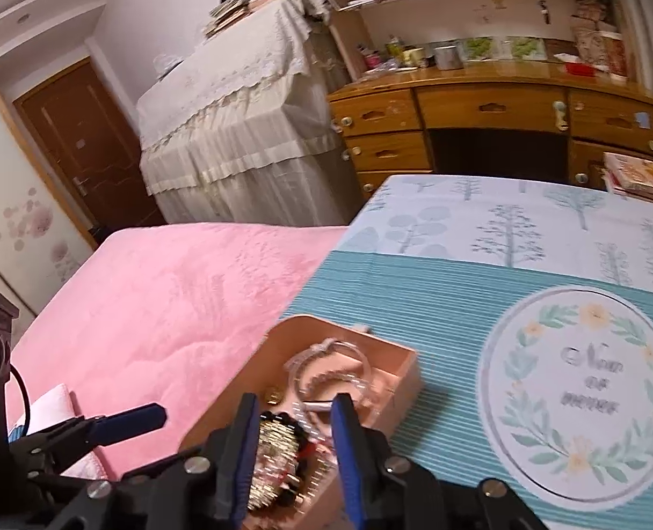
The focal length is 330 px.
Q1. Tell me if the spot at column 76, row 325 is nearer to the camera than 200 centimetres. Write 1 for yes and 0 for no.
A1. 1

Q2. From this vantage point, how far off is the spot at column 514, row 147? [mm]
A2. 893 millimetres

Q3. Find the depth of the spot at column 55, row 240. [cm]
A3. 179.8 centimetres

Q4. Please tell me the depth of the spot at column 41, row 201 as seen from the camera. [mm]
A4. 1680 millimetres

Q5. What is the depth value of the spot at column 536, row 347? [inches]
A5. 9.0 inches

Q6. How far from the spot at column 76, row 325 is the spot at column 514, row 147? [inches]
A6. 63.8 inches

